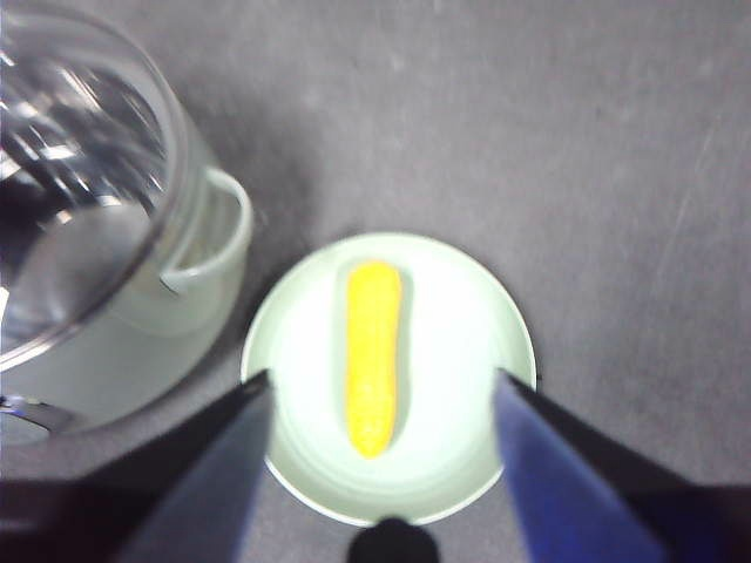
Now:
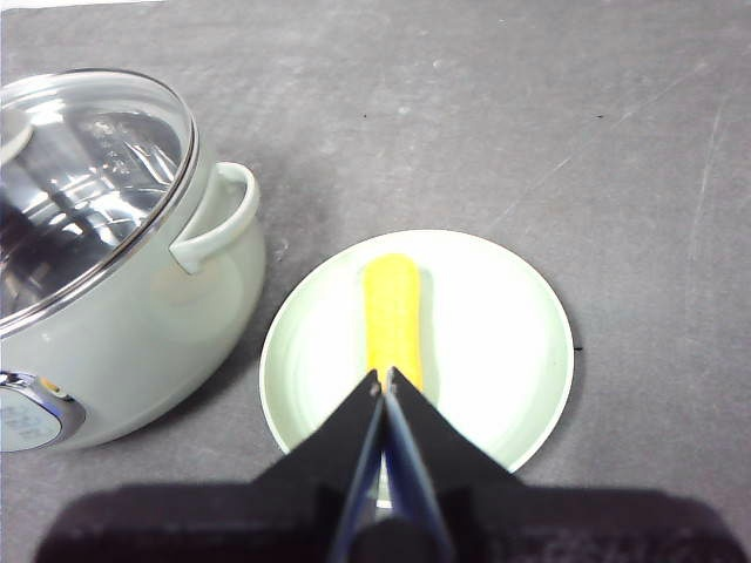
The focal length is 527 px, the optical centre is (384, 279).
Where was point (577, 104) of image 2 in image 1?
[579, 94]
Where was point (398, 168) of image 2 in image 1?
[387, 141]
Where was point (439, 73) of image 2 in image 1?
[439, 20]
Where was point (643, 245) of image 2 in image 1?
[613, 275]
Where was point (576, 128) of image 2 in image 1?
[573, 125]
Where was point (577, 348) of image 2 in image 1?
[539, 378]
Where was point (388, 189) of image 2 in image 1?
[375, 167]
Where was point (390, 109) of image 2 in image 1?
[382, 60]
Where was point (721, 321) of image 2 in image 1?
[665, 365]
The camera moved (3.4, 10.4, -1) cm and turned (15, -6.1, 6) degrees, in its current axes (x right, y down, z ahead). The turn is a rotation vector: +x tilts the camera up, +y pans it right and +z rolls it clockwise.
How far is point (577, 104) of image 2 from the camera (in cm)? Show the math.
Same point in image 1: (579, 94)
Lens distortion: small
With the camera's turn undone = (579, 94) rotated by (-15, 6.1, -6) degrees = (618, 213)
Shift in y = 213 − 104 = 109 px
Pixels from centre = 213 − 279 = -66 px
Depth = (focal length × move down − pixels from centre × move ahead) ÷ shift = (527 × 10.4 − (-66) × (-1)) ÷ 109 = (5480.8 − 66) ÷ 109 = 5414.8 ÷ 109 = 49.7 cm
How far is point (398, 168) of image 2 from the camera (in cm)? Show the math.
Same point in image 1: (387, 141)
Lens distortion: small
With the camera's turn undone = (387, 141) rotated by (-15, 6.1, -6) degrees = (436, 279)
Shift in y = 279 − 168 = 111 px
Pixels from centre = 279 − 279 = 0 px
Depth = (focal length × move down − pixels from centre × move ahead) ÷ shift = (527 × 10.4 − 0 × (-1)) ÷ 111 = (5480.8 − 0) ÷ 111 = 5480.8 ÷ 111 = 49.4 cm
